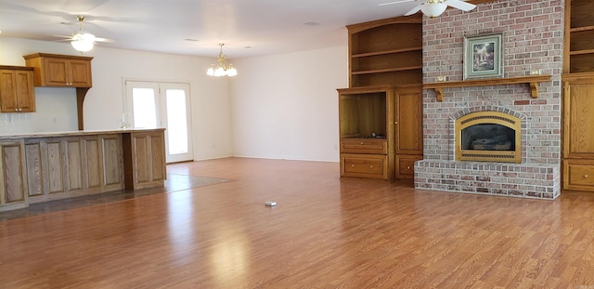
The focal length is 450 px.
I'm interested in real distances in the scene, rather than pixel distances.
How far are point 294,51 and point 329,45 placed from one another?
112 centimetres

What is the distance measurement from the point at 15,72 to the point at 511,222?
823cm

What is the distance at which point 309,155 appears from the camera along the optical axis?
437 inches

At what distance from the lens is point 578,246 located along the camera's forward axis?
3715 mm

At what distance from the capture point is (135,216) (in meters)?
5.27

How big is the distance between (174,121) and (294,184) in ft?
16.6

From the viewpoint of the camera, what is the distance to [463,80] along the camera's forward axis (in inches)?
259

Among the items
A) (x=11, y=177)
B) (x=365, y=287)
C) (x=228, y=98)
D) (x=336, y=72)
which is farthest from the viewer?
(x=228, y=98)

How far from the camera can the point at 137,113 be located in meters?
10.5

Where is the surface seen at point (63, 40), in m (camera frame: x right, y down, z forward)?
(-4.51, -2.01, 8.78)

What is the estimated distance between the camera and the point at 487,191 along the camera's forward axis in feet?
20.1

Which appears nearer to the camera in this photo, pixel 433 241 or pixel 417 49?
pixel 433 241

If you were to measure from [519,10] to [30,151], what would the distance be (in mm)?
6835

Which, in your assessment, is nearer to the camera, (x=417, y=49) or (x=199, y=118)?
(x=417, y=49)

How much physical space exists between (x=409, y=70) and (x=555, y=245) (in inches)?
180

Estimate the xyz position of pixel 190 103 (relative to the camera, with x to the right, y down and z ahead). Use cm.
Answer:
(-271, -104, 1159)

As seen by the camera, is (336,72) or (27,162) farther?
(336,72)

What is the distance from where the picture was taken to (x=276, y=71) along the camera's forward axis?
1155 centimetres

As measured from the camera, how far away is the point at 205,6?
20.8 feet

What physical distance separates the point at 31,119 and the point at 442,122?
7.40 meters

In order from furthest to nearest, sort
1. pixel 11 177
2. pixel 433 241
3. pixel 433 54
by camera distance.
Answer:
pixel 433 54
pixel 11 177
pixel 433 241

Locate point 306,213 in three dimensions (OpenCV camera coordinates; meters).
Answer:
(0.11, 0.79, 5.23)

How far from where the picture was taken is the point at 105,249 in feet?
13.1
